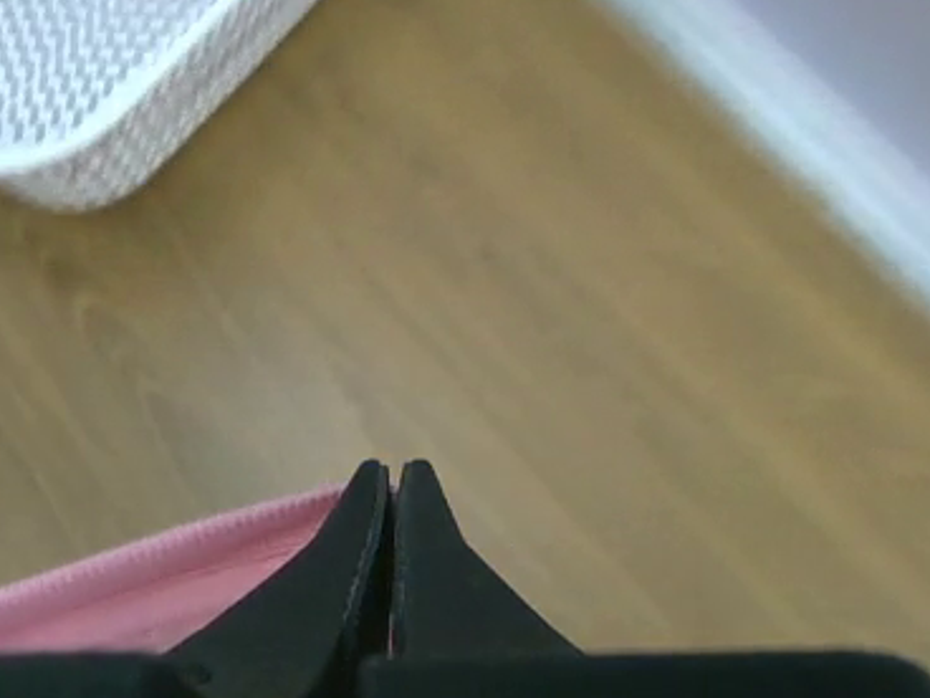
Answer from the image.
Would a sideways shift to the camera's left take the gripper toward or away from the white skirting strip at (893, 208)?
away from

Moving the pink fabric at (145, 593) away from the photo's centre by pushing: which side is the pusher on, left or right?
right

